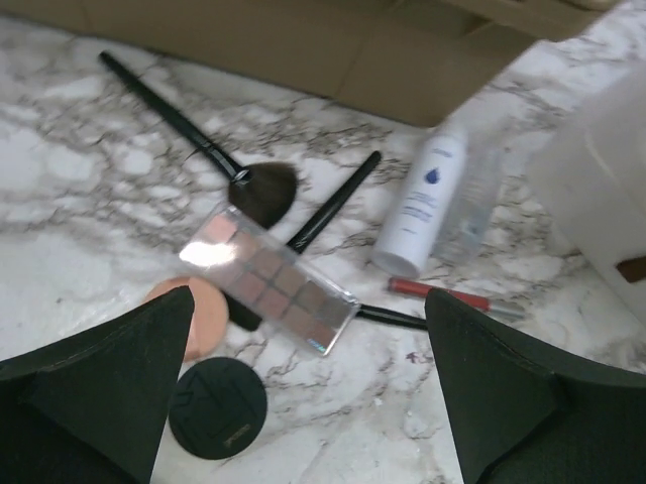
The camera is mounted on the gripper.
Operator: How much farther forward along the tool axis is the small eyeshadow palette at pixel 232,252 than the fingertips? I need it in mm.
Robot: 100 mm
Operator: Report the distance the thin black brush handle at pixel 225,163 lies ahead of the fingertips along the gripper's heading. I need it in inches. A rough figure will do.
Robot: 7 in
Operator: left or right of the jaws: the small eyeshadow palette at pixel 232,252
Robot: left
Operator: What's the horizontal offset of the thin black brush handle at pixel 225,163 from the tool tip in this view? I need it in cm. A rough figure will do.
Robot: left: 7 cm
